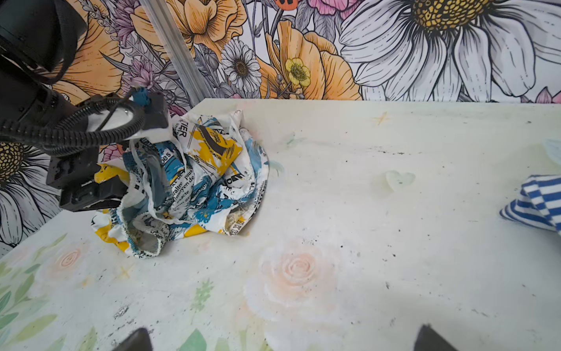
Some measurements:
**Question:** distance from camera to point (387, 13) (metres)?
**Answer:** 0.404 m

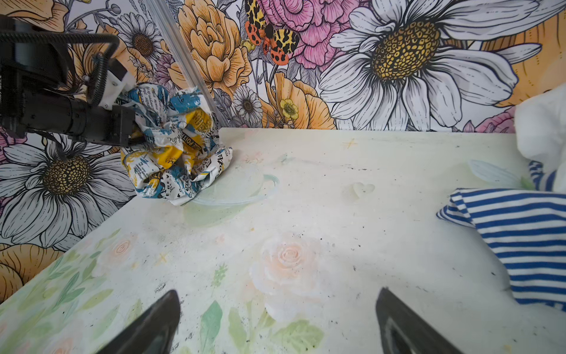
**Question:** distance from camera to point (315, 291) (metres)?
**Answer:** 0.240 m

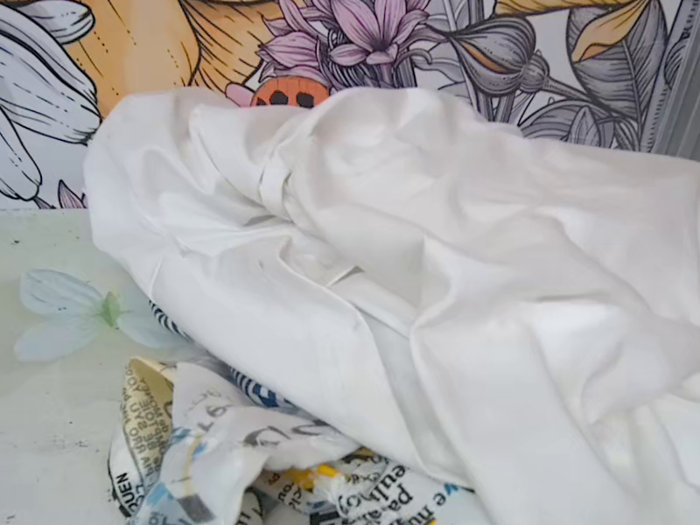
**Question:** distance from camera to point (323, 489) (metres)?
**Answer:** 0.169 m

